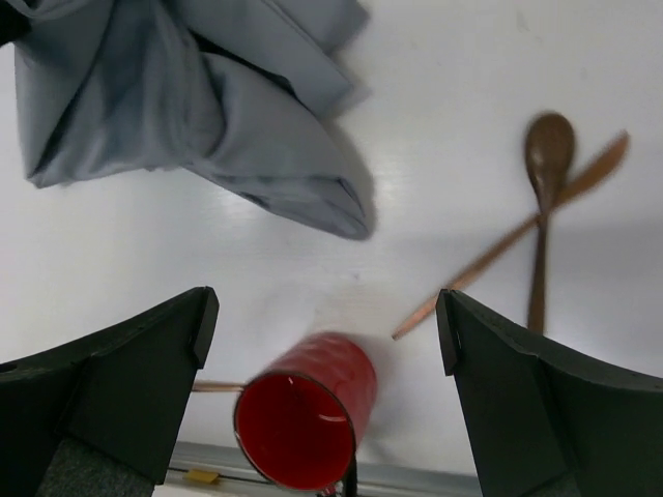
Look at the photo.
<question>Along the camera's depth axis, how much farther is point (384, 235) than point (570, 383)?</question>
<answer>About 24.8 cm further away.</answer>
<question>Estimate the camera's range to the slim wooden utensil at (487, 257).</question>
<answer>The camera is 29.4 cm from the slim wooden utensil at (487, 257).</answer>
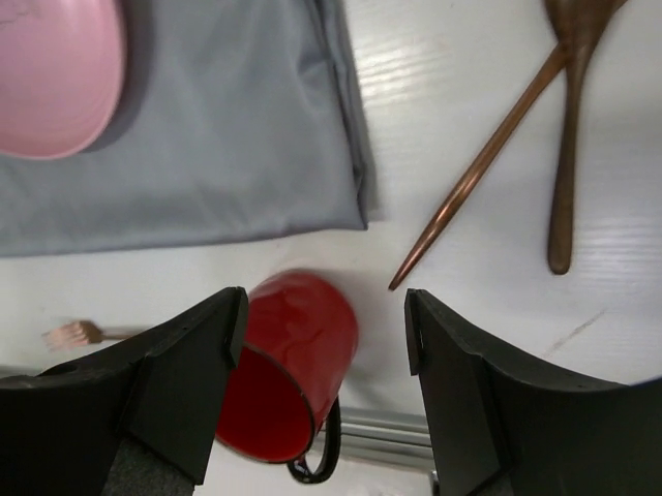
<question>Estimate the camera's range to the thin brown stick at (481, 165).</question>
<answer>The camera is 20.4 cm from the thin brown stick at (481, 165).</answer>
